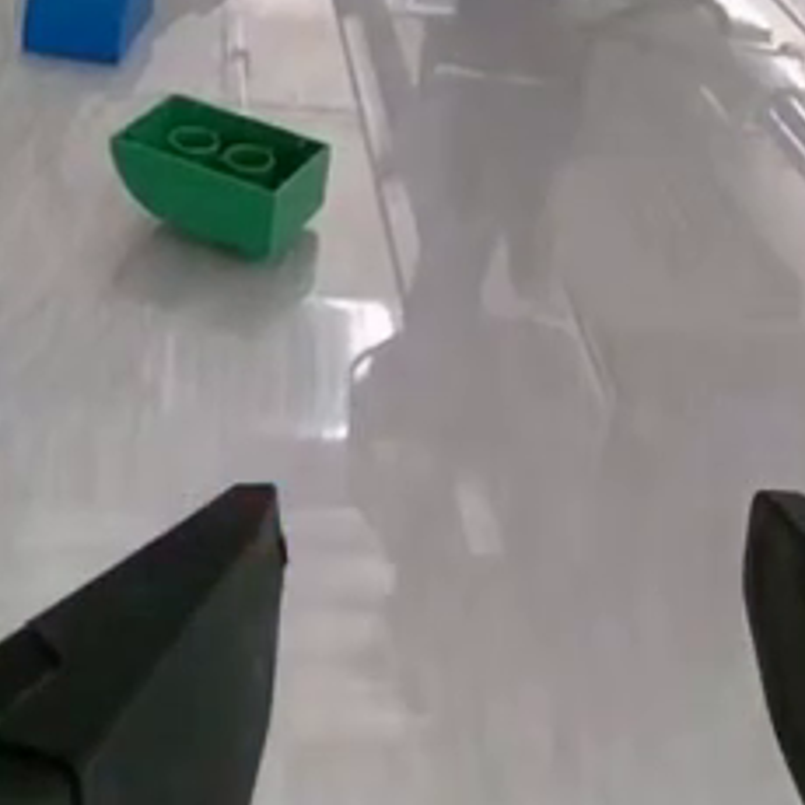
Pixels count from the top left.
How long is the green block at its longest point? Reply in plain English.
Probably 5.5 centimetres.
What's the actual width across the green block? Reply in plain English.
3.5 centimetres, roughly.
